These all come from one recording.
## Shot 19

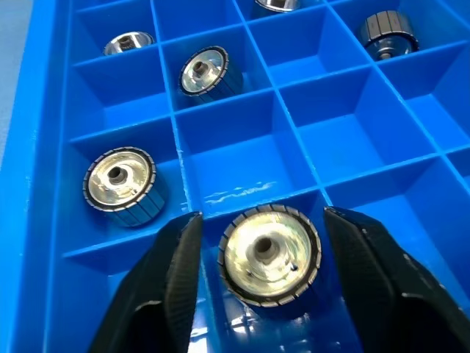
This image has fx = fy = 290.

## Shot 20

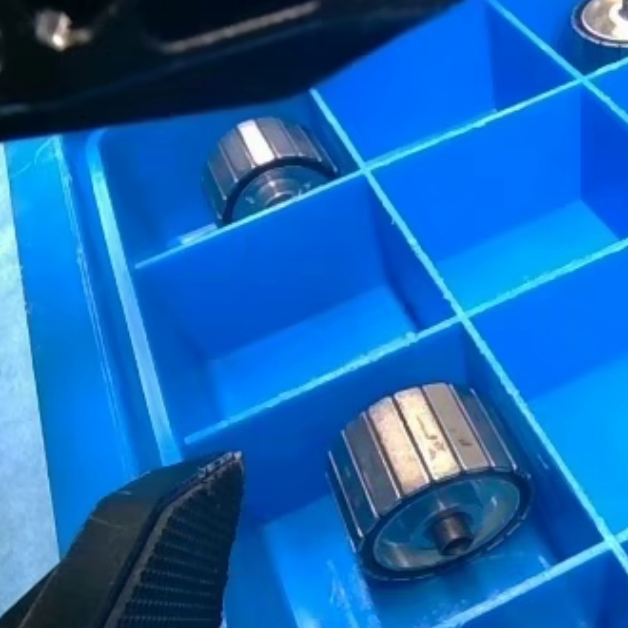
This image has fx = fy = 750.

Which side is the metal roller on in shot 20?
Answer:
right
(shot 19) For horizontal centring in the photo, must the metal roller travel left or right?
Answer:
right
